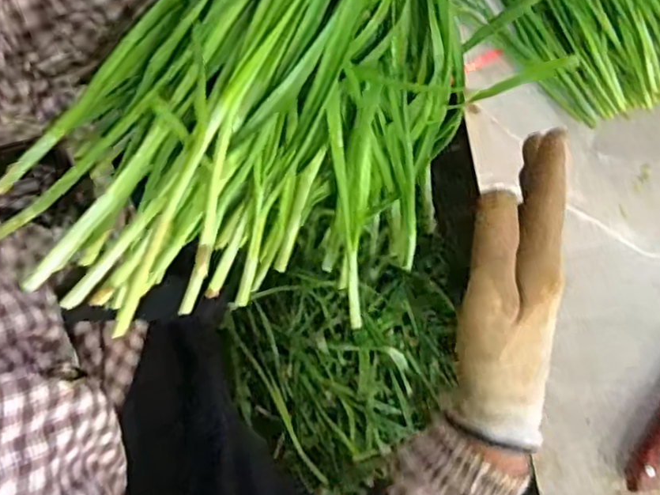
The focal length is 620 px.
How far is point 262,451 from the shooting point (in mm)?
668

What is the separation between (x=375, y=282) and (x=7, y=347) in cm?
44.6

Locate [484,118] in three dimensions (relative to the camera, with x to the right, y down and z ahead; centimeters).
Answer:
(15.2, -12.6, 57.7)

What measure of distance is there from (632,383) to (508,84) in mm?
295

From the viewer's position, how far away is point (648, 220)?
0.559 m

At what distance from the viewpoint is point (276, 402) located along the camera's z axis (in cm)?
67.4

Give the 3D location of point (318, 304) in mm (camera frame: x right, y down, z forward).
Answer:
(-7, 55, 680)

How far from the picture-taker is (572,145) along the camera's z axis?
56.7 cm

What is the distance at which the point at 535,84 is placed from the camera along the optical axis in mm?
565

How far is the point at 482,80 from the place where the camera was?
58.4cm

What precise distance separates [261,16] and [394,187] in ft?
0.399

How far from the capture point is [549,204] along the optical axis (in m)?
0.327

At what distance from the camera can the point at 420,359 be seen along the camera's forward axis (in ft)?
2.213

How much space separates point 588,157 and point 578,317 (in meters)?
0.149

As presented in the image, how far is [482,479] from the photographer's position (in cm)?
31.0

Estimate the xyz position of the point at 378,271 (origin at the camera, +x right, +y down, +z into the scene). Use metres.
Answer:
(0.058, 0.022, 0.694)
